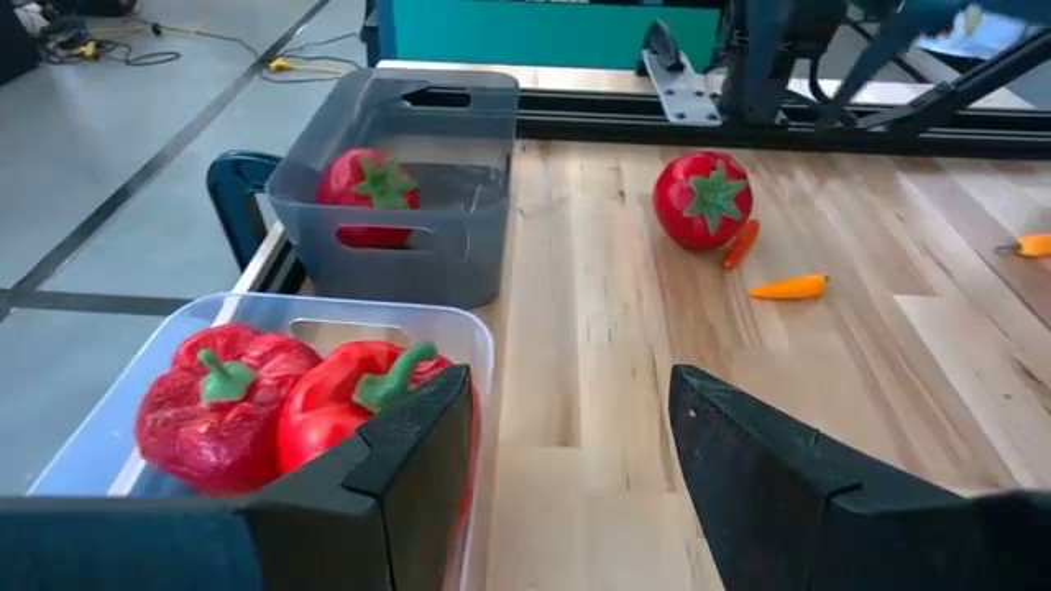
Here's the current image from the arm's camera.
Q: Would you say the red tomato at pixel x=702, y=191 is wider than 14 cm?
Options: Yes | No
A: No
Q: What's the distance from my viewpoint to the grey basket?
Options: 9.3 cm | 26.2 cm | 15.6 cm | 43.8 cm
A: 43.8 cm
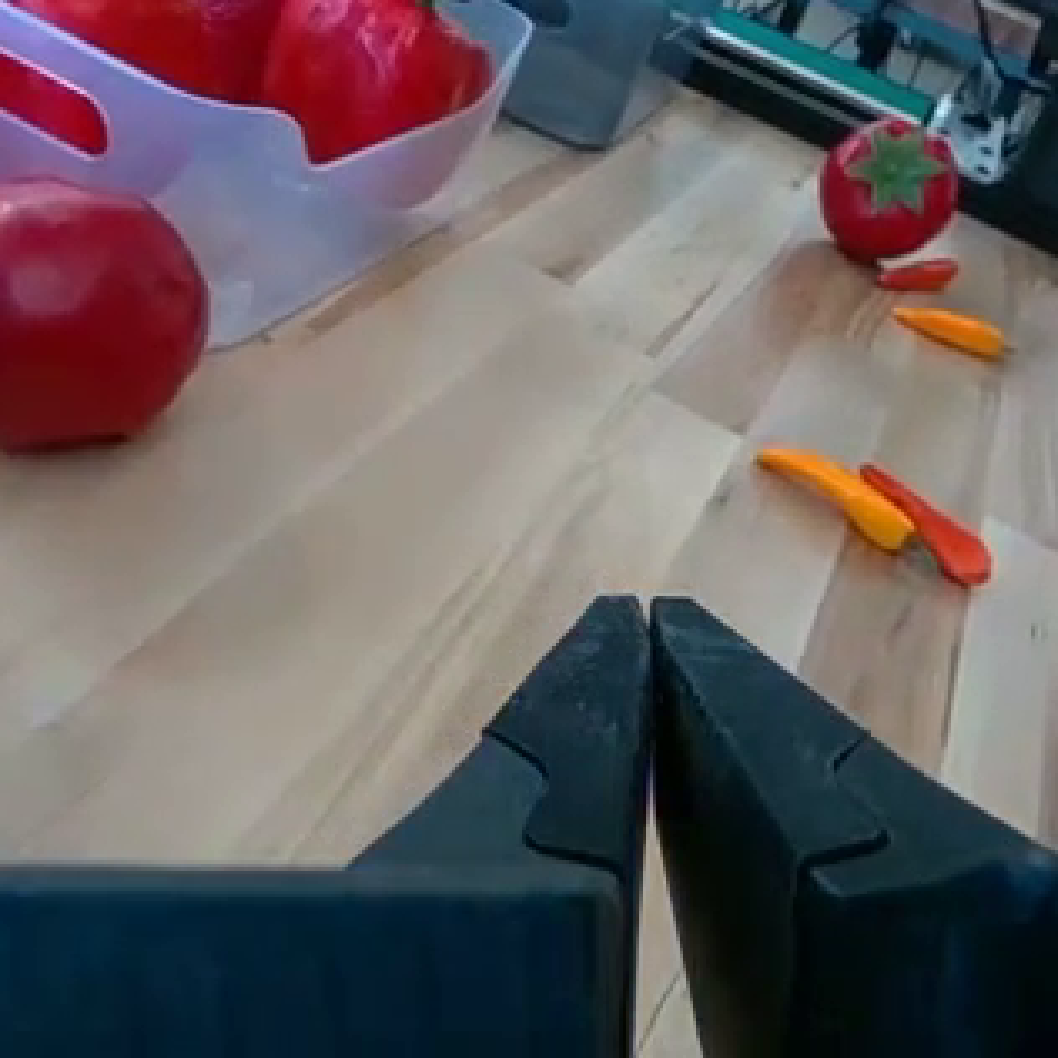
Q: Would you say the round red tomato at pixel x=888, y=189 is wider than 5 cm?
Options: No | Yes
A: Yes
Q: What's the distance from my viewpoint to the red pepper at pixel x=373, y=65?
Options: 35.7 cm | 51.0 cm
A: 35.7 cm
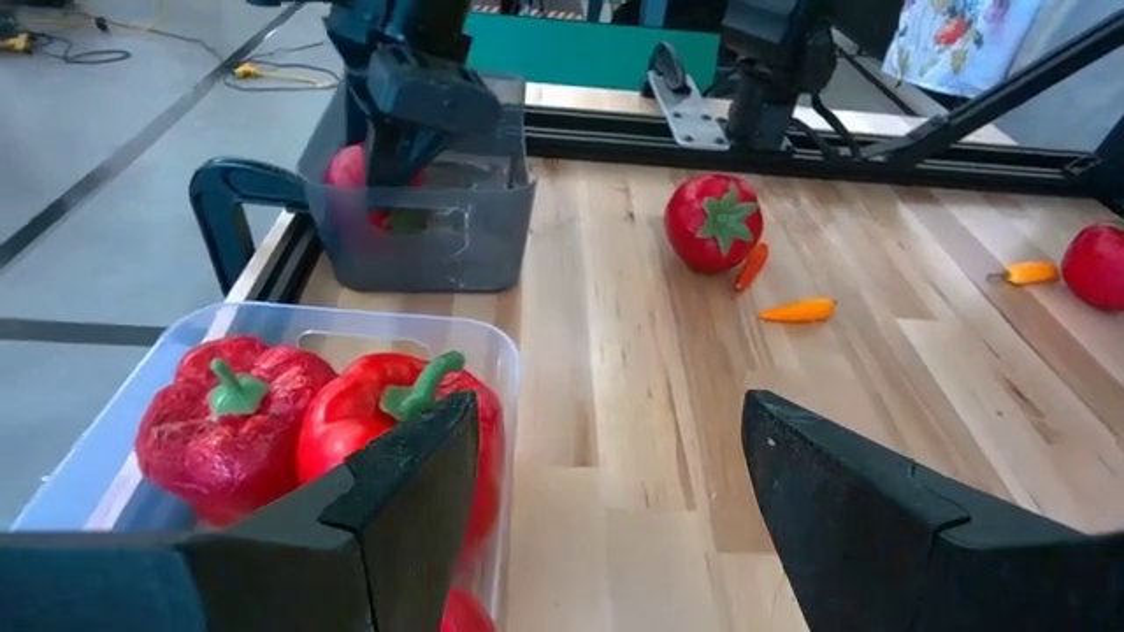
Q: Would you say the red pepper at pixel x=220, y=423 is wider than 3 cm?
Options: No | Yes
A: Yes
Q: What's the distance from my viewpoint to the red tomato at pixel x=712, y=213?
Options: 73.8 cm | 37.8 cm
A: 37.8 cm
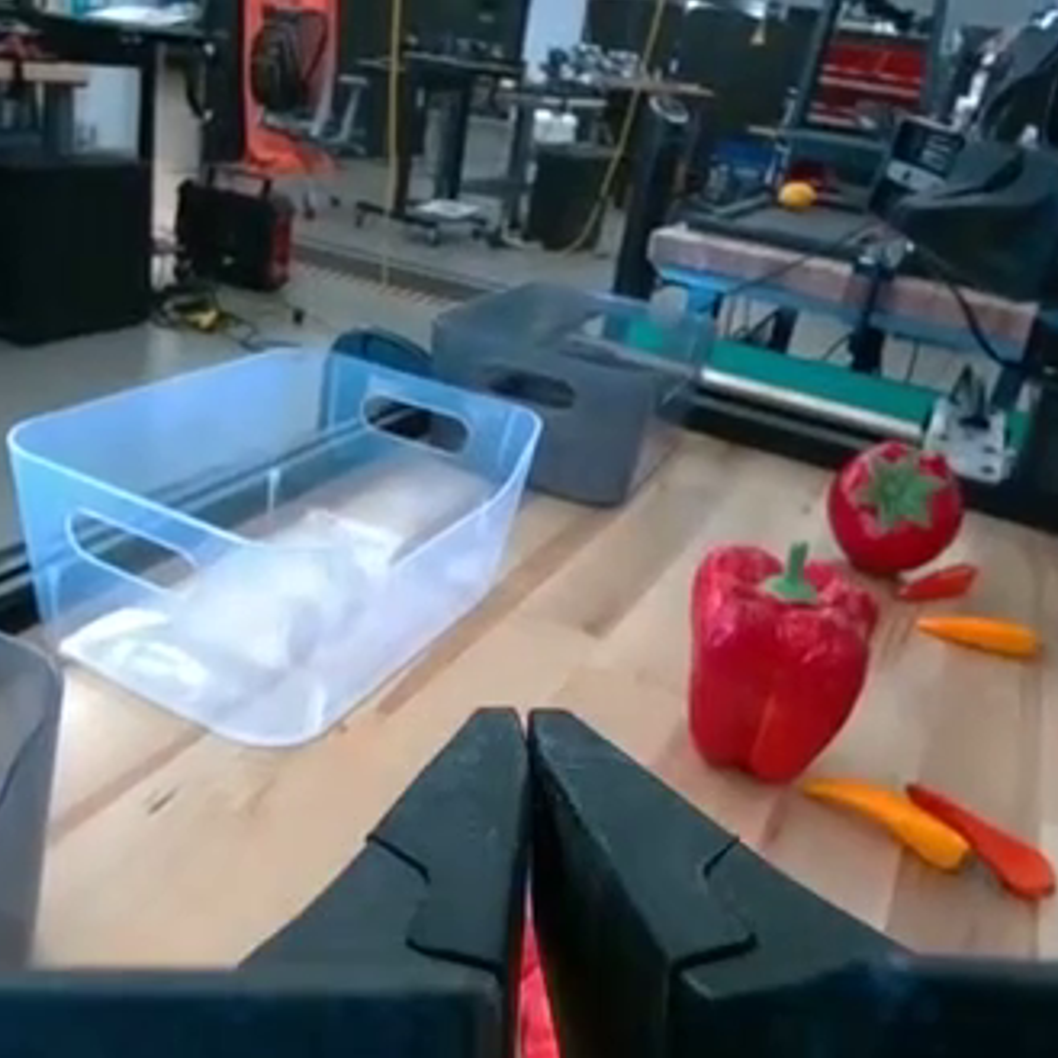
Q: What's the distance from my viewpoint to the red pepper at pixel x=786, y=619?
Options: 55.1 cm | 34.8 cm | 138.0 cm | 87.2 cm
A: 34.8 cm
